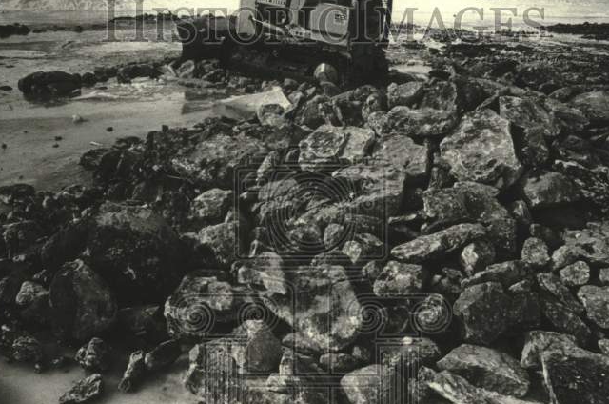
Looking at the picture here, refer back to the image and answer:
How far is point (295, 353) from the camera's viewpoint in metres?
2.69

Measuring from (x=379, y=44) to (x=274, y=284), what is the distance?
4.75m

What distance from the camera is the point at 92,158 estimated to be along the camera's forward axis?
4736 millimetres

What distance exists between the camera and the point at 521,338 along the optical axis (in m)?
2.81

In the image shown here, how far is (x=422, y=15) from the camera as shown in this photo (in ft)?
25.5

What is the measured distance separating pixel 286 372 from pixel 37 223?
231 centimetres

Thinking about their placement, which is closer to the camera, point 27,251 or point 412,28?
point 27,251

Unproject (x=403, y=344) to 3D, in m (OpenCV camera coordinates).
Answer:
(0.58, 0.81, 2.70)

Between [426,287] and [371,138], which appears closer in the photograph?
[426,287]

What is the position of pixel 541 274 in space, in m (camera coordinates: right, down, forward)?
(1.50, 0.45, 2.88)

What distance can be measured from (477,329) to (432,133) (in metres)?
1.49

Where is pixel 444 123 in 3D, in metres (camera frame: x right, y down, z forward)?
(1.09, -0.62, 3.47)

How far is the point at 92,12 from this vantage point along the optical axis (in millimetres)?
9198

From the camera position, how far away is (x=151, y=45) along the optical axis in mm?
10317

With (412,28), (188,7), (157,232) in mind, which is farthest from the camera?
(412,28)

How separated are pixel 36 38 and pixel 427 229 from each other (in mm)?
8118

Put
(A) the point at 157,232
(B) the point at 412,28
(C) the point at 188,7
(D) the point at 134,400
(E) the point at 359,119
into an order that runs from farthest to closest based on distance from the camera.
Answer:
(B) the point at 412,28 > (C) the point at 188,7 > (E) the point at 359,119 > (A) the point at 157,232 > (D) the point at 134,400

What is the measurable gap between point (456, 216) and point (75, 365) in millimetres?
2529

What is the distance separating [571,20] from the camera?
21.1 ft

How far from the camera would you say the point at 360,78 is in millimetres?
6594

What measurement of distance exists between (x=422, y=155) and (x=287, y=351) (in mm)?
1670

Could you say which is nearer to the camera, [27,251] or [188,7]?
[27,251]

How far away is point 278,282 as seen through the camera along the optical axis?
289 centimetres
